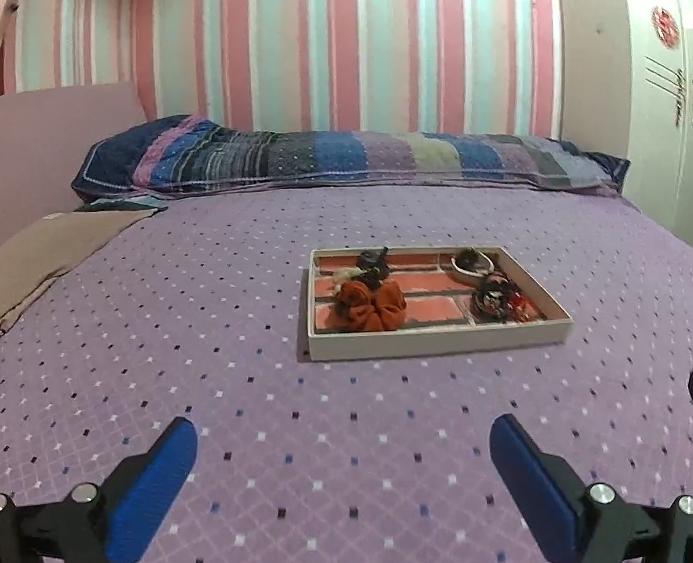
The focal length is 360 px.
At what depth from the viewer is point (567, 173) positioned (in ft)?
4.019

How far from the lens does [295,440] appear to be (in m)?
0.291

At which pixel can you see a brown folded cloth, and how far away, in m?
(29,273), 0.570 m

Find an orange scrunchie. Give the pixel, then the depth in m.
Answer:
[373,305], 0.432 m

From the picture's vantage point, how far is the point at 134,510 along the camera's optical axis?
6.2 cm

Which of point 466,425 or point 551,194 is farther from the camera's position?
point 551,194

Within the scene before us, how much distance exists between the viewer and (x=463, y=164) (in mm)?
1173

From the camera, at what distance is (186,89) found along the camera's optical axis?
157.1 cm

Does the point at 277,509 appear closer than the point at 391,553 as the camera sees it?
No

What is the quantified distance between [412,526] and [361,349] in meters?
0.204

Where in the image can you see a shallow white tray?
(435, 345)

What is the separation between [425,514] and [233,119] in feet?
6.143

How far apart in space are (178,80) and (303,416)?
190.2cm

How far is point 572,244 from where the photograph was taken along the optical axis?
719 mm

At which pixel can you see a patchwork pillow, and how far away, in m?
(341, 161), 1.159 m

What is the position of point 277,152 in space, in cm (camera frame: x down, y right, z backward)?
(-45.0, -23.5, -118.7)

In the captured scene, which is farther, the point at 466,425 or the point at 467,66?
the point at 467,66

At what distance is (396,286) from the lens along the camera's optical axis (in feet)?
1.442

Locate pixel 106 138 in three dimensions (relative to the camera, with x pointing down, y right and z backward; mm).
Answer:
(-659, -1051, -1256)

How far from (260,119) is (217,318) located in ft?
4.945

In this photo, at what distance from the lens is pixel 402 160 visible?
1.166 meters
